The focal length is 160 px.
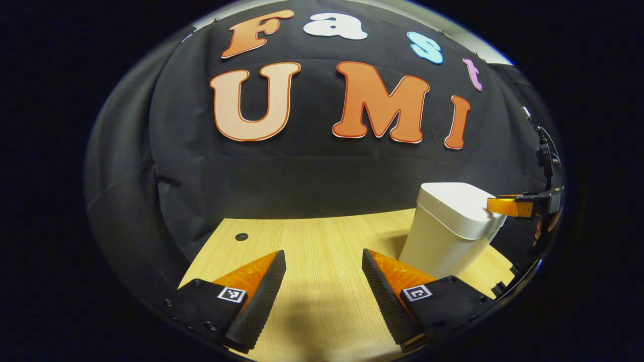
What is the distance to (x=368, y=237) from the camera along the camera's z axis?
56.8 cm

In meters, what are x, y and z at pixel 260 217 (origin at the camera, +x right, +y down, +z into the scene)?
(-0.263, 0.156, 0.637)

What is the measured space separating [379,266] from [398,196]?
0.640 m

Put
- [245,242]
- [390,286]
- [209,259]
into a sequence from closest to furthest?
[390,286]
[209,259]
[245,242]

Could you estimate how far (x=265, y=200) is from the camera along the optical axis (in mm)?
595

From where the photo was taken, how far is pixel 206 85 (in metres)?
0.330

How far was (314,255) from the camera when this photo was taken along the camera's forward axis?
1.588 feet

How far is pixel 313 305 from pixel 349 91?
2.288 feet

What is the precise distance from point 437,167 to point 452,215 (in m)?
0.523

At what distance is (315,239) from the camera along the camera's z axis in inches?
21.97

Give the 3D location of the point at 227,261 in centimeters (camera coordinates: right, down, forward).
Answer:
(-32.3, 29.3, 42.0)

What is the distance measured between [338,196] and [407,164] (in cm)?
32.2

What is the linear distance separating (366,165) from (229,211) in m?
0.599

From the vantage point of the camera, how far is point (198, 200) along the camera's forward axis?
51.5 cm

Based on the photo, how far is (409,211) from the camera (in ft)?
2.322

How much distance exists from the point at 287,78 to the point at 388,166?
0.501 m

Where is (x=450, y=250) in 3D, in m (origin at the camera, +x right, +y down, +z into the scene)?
(0.246, 0.142, 0.212)

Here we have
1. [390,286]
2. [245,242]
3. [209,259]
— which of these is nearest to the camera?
[390,286]

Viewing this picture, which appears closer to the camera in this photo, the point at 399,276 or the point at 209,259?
the point at 399,276

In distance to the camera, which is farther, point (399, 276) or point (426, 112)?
point (426, 112)

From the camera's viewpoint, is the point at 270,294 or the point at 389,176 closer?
the point at 270,294

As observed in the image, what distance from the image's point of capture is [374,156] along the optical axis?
0.552m

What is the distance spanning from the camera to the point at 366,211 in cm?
68.8
